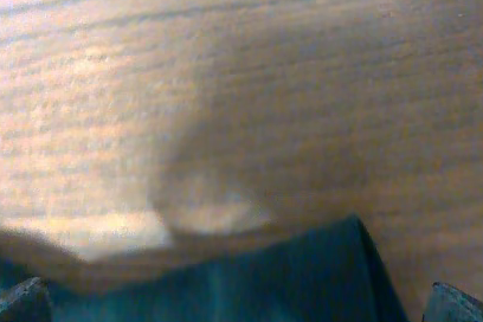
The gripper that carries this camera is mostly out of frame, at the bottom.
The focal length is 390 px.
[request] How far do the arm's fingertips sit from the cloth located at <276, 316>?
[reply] About 16 millimetres
